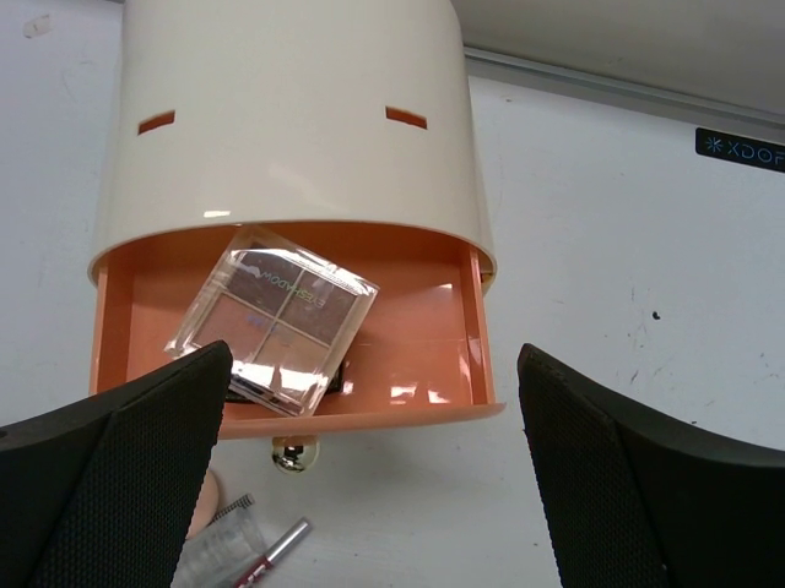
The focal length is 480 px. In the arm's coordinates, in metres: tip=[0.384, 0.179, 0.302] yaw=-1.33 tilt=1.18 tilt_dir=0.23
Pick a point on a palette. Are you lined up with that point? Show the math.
Palette: pixel (280, 321)
Where the gripper would land, going straight down: (372, 391)
Offset right in the image ≈ -0.041 m
Offset up in the image ≈ 0.023 m
Image right, in the arm's axes = (cos(yaw), sin(yaw)) = (cos(-1.33), sin(-1.33)) = (0.238, -0.971)
Image up, in the arm's axes = (-sin(yaw), cos(yaw)) = (0.971, 0.238)
Move = offset right × image right + offset up × image up = -0.041 × (0.238, -0.971) + 0.023 × (0.971, 0.238) = (0.013, 0.045) m
Goal = tip + move = (0.384, 0.179) + (0.013, 0.045) = (0.397, 0.224) m
Distance to move = √(0.013² + 0.045²) = 0.047 m
Lined up (within 0.02 m)? 0.047 ≥ 0.02, so no
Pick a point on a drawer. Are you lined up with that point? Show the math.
Drawer: pixel (429, 368)
Where the gripper would land, going straight down: (372, 391)
Offset right in the image ≈ 0.030 m
Offset up in the image ≈ 0.012 m
Image right, in the arm's axes = (cos(yaw), sin(yaw)) = (cos(-1.33), sin(-1.33)) = (0.238, -0.971)
Image up, in the arm's axes = (-sin(yaw), cos(yaw)) = (0.971, 0.238)
Move = offset right × image right + offset up × image up = 0.030 × (0.238, -0.971) + 0.012 × (0.971, 0.238) = (0.019, -0.026) m
Goal = tip + move = (0.384, 0.179) + (0.019, -0.026) = (0.403, 0.153) m
Distance to move = √(0.019² + (-0.026)²) = 0.032 m
Lined up (within 0.02 m)? 0.032 ≥ 0.02, so no
